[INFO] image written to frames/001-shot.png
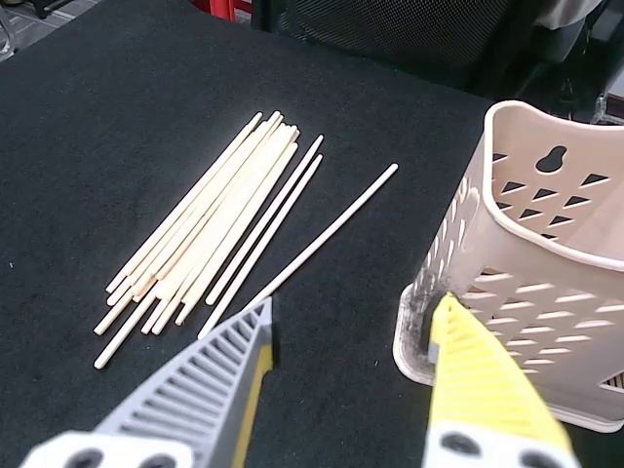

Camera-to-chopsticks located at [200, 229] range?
The distance between the lens and the chopsticks located at [200, 229] is 13.0 inches.
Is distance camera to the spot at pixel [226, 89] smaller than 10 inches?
no
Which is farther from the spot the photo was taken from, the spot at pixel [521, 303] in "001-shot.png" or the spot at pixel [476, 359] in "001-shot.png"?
Of the two, the spot at pixel [521, 303] in "001-shot.png" and the spot at pixel [476, 359] in "001-shot.png", the farther is the spot at pixel [521, 303] in "001-shot.png".
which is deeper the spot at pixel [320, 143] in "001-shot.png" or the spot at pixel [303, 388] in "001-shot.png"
Looking at the spot at pixel [320, 143] in "001-shot.png" and the spot at pixel [303, 388] in "001-shot.png", the one further back is the spot at pixel [320, 143] in "001-shot.png".
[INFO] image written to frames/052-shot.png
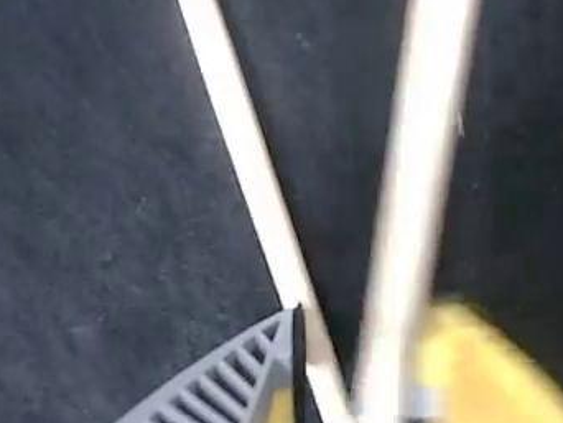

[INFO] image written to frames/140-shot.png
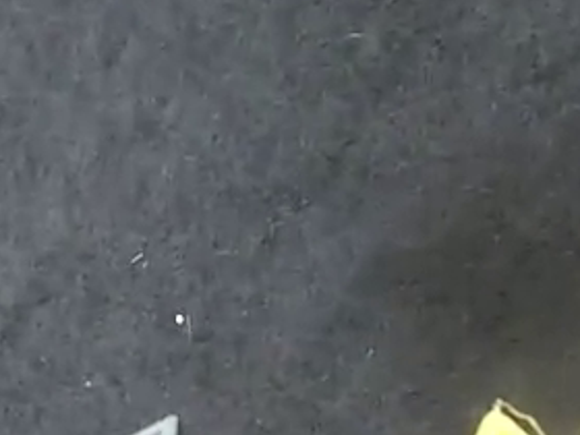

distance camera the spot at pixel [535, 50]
The range from the camera to the spot at pixel [535, 50] is 7.6 inches.
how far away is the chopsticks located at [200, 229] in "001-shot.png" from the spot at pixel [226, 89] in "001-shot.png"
Going straight from the spot at pixel [226, 89] in "001-shot.png" to the chopsticks located at [200, 229] in "001-shot.png" covers 6.7 inches.
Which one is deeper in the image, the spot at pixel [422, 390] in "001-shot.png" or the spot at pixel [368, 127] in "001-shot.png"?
Out of the spot at pixel [368, 127] in "001-shot.png" and the spot at pixel [422, 390] in "001-shot.png", the one further from the camera is the spot at pixel [368, 127] in "001-shot.png".
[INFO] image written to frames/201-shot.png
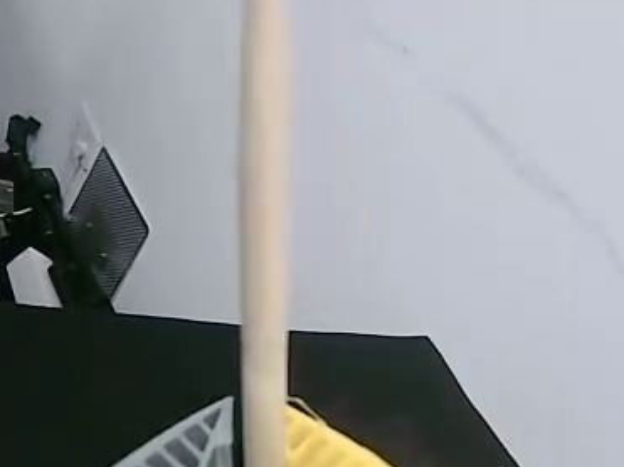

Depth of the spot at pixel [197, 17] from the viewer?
The z-distance from the camera to the spot at pixel [197, 17] is 53.0 inches.
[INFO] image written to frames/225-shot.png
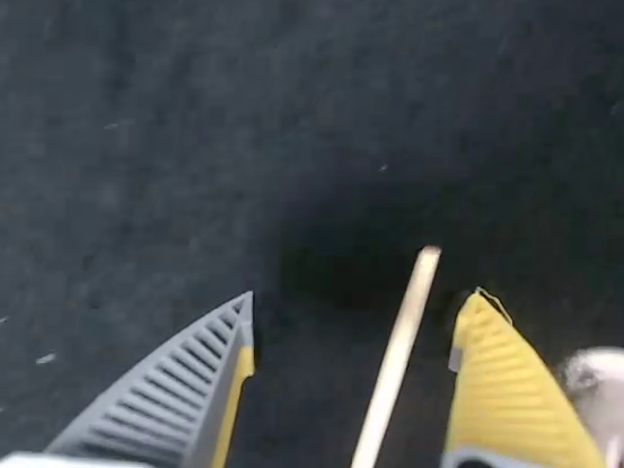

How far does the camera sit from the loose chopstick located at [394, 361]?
The camera is separated from the loose chopstick located at [394, 361] by 5.3 inches.
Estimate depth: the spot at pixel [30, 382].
The estimated depth of the spot at pixel [30, 382] from the camera is 5.4 inches.
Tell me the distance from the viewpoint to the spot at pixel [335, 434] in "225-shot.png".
The depth of the spot at pixel [335, 434] in "225-shot.png" is 5.8 inches.
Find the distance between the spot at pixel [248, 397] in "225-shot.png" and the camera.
The distance between the lens and the spot at pixel [248, 397] in "225-shot.png" is 5.6 inches.
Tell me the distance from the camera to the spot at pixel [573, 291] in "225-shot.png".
The camera depth at the spot at pixel [573, 291] in "225-shot.png" is 5.3 inches.
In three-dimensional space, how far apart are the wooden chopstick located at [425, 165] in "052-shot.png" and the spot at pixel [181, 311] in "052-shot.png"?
The straight-line distance between the wooden chopstick located at [425, 165] in "052-shot.png" and the spot at pixel [181, 311] in "052-shot.png" is 1.9 inches.
